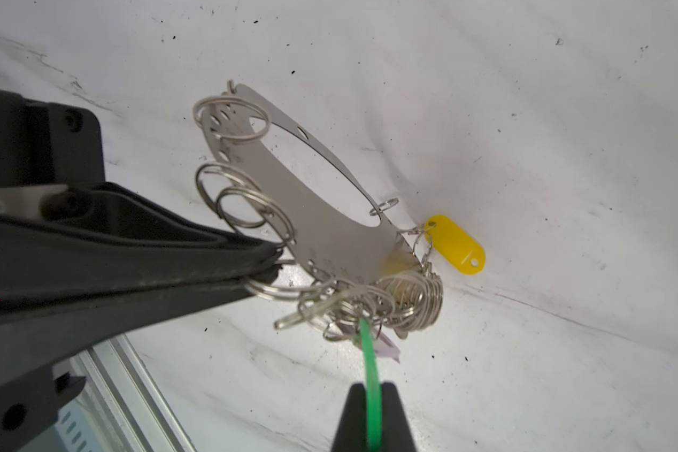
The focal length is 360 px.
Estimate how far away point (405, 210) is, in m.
0.269
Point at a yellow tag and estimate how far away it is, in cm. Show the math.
Pixel: (456, 244)
Opposite edges: (427, 221), (482, 269)
Size in pixels = √((482 − 427)² + (269 − 221)²) = 73 px
Physical size ≈ 5.0 cm
Distance = focal length × physical size / size in pixels = 360 × 5.0 / 73 = 24.7 cm
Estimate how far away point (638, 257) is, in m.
0.227
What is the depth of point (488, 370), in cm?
25.0
